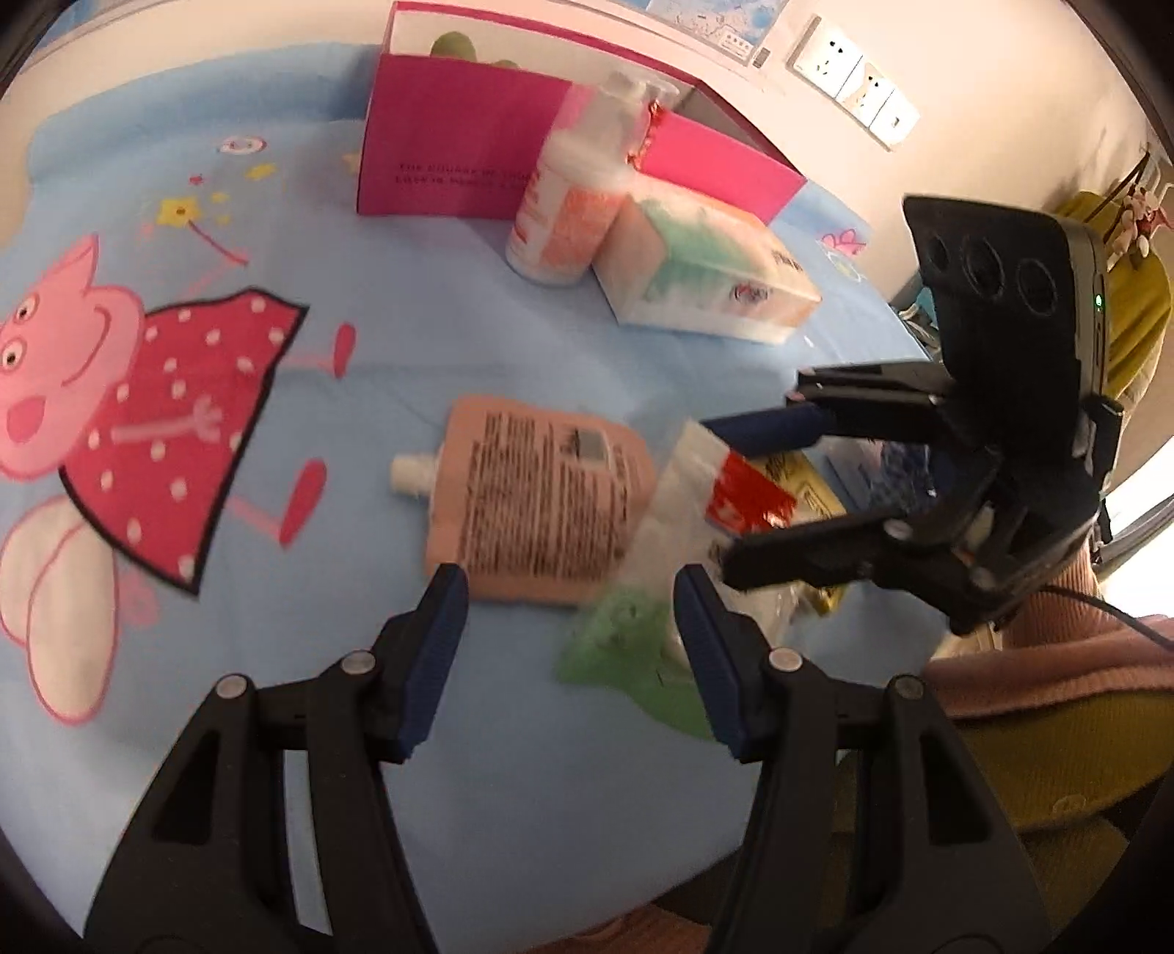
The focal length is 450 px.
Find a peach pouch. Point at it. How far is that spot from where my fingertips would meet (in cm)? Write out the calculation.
Where the fingertips would meet: at (568, 579), depth ~ 13.1 cm
Peach pouch: at (540, 498), depth ~ 13.8 cm
Forward = object depth - fingertip depth = 13.8 - 13.1 = 0.7 cm
Right of the fingertips ~ -0.9 cm
Down from the fingertips ~ -2.3 cm
Straight-line distance = sqrt(forward**2 + right**2 + down**2) = sqrt(0.7**2 + (-0.9)**2 + (-2.3)**2) = 2.6 cm
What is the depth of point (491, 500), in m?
0.136
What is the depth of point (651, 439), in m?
0.185
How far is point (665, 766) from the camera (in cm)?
11.9
